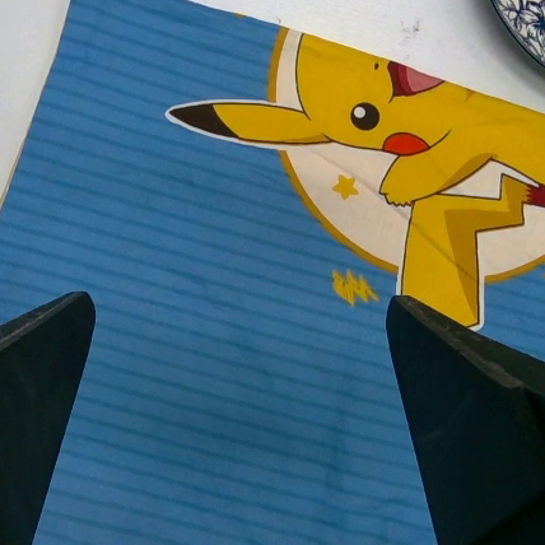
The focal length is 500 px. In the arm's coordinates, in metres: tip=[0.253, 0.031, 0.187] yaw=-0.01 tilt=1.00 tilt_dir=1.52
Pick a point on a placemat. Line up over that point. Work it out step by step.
Placemat: at (213, 316)
Spot straight below the gripper: (232, 303)
Offset right in the image: about -0.012 m
Offset up in the image: about -0.008 m
Image right, in the arm's axes = (cos(yaw), sin(yaw)) = (cos(-0.01), sin(-0.01)) = (1.000, -0.010)
Image up, in the arm's axes = (-sin(yaw), cos(yaw)) = (0.010, 1.000)
Move = offset right * image right + offset up * image up = -0.012 * (1.000, -0.010) + (-0.008) * (0.010, 1.000) = (-0.012, -0.008) m
New position = tip + move = (0.253, 0.031) + (-0.012, -0.008) = (0.241, 0.023) m
Length of the move = sqrt((-0.012)^2 + (-0.008)^2) = 0.014 m
Already lined up (within 0.02 m)? 0.014 < 0.02, so yes
